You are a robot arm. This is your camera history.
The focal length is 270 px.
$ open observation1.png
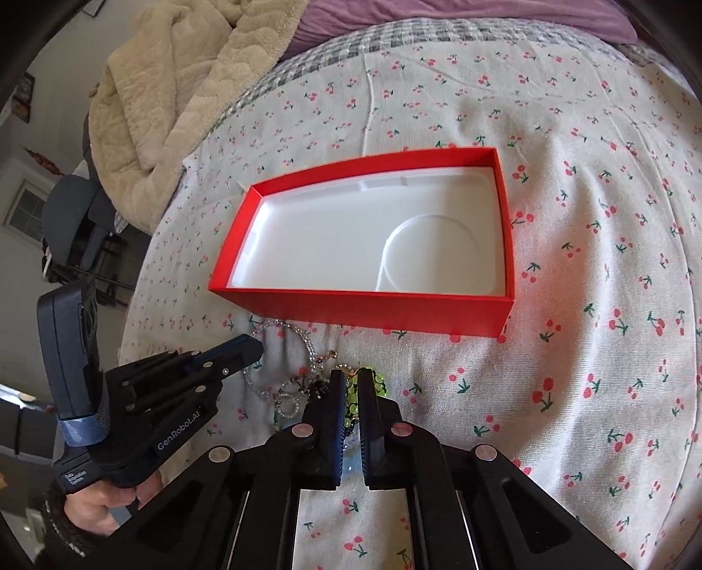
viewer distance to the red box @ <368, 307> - 5.1 inches.
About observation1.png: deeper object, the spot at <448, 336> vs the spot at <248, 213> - The spot at <248, 213>.
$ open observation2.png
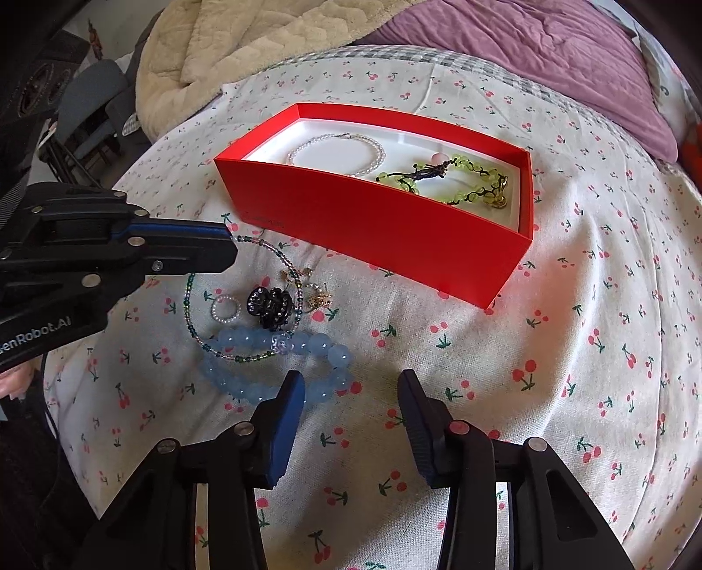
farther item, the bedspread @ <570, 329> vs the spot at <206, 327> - The spot at <206, 327>.
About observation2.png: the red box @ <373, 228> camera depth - 5.0 inches.
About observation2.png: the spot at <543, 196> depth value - 6.4 inches.
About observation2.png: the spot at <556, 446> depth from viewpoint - 3.7 inches.
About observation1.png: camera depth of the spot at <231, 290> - 6.0 inches.
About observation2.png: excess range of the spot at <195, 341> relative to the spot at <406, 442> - 1.4 inches.
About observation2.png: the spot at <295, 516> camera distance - 3.7 inches.
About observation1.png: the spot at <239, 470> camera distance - 2.6 inches.
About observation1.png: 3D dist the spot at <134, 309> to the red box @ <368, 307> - 18.8 inches.
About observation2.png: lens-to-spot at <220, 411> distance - 4.7 inches.
